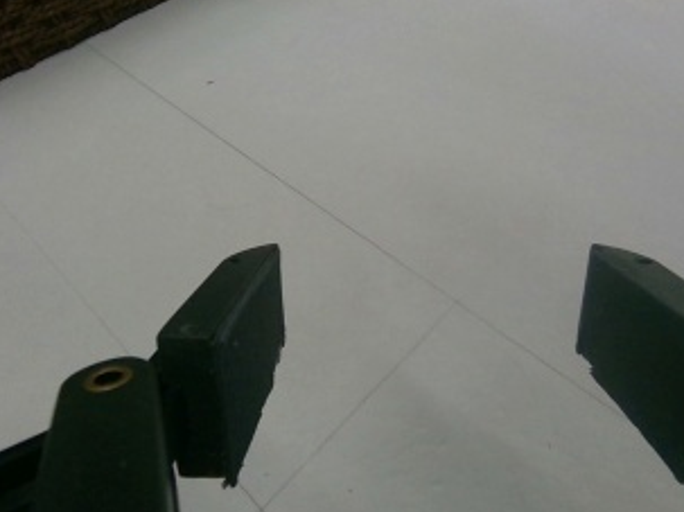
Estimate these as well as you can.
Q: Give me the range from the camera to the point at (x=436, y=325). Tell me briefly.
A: 17.1 centimetres, roughly.
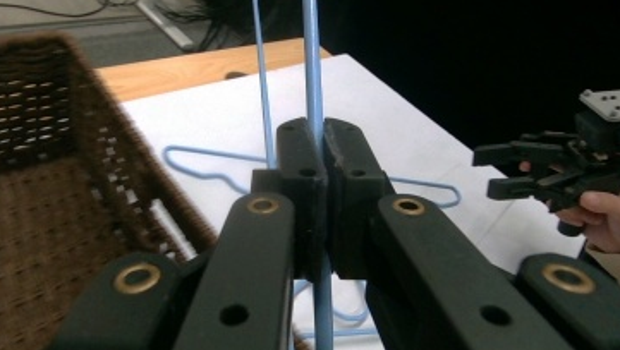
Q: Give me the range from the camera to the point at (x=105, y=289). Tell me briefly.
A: 5.8 centimetres, roughly.
